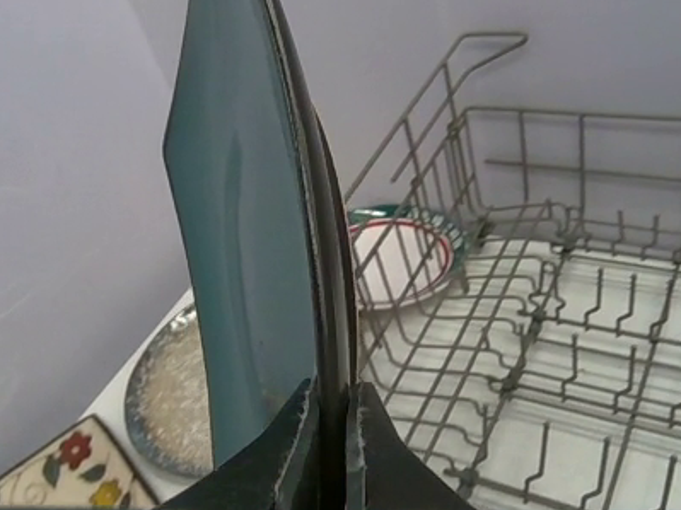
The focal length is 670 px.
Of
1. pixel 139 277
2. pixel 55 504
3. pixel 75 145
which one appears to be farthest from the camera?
pixel 139 277

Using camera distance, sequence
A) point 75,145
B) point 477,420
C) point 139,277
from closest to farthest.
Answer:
point 477,420
point 75,145
point 139,277

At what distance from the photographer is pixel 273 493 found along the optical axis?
0.084 meters

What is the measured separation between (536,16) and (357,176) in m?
0.311

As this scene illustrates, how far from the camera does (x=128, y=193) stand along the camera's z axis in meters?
0.837

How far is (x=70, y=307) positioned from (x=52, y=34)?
0.294 meters

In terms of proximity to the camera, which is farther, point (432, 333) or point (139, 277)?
point (139, 277)

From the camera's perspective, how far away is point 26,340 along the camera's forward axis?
735mm

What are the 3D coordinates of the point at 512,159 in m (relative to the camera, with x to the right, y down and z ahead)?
(0.186, -0.102, 0.727)

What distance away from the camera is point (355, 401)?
125 millimetres

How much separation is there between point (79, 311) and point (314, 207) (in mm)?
732

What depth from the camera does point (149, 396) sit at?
742 millimetres

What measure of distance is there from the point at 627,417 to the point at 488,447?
12.0 cm

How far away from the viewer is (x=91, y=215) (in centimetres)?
79.4

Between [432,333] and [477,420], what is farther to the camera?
[432,333]

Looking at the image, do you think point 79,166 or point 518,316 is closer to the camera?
point 518,316

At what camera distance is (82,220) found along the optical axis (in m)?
0.783

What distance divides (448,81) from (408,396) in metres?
0.320

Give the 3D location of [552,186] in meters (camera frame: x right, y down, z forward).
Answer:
(0.229, -0.073, 0.725)

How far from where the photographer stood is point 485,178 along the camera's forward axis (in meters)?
0.761

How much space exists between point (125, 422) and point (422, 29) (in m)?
0.506

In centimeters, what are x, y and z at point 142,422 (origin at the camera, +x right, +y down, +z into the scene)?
(-21.2, 17.9, 70.9)

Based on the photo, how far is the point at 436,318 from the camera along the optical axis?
27.74 inches
